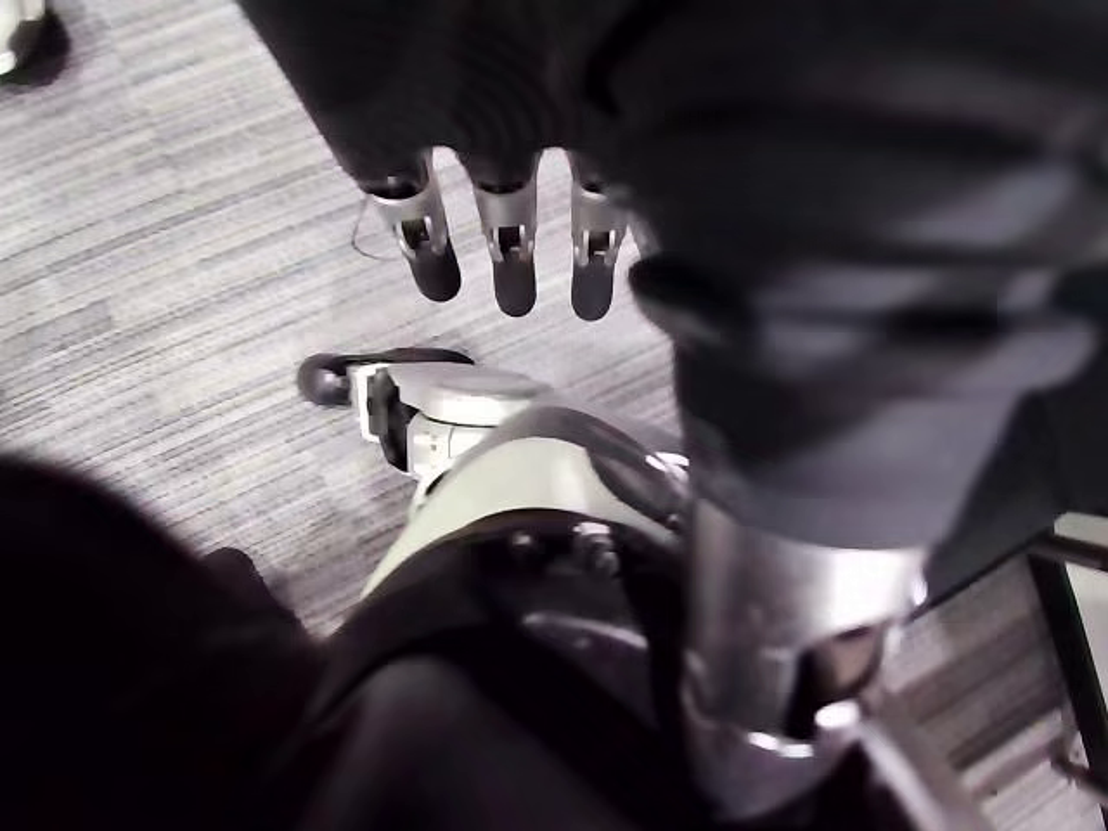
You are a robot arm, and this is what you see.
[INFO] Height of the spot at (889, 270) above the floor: 0.557 meters
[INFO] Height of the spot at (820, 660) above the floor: 0.535 meters
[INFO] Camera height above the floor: 0.605 meters
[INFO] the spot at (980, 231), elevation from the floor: 0.561 meters
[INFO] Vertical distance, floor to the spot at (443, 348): 0.000 meters
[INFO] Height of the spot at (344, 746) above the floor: 0.518 meters
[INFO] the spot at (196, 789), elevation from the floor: 0.527 meters
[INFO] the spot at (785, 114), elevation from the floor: 0.558 meters
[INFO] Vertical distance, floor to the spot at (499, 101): 0.527 meters
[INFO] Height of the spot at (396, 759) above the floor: 0.522 meters
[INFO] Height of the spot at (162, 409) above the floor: 0.000 meters
